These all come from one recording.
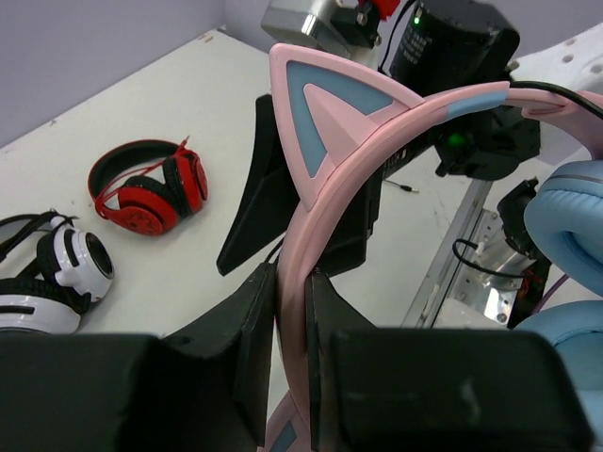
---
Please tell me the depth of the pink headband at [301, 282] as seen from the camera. 12.5 centimetres
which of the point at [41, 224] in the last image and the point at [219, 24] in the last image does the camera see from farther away the point at [219, 24] in the last image
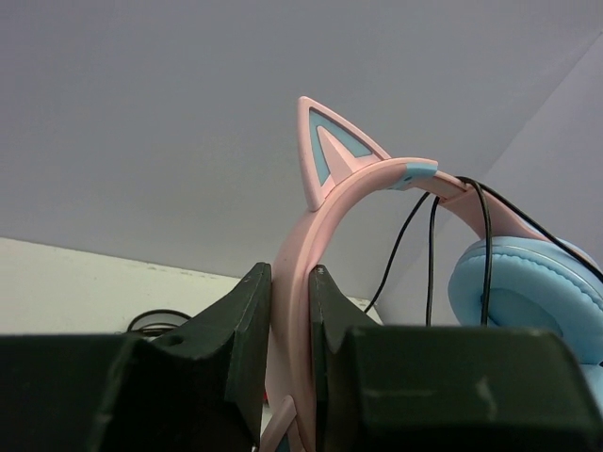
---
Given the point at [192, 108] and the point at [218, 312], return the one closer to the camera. the point at [218, 312]
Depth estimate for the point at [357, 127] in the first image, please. 11.9 centimetres
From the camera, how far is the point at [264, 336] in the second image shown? 10.8 centimetres
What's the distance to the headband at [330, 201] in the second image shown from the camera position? 14.3 centimetres
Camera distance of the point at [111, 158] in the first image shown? 57.6 centimetres
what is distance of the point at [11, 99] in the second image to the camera 55.5 centimetres
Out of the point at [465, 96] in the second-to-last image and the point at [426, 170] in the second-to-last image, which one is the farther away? the point at [426, 170] in the second-to-last image
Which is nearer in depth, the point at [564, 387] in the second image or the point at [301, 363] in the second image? the point at [564, 387] in the second image
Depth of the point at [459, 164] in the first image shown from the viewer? 29.2 centimetres
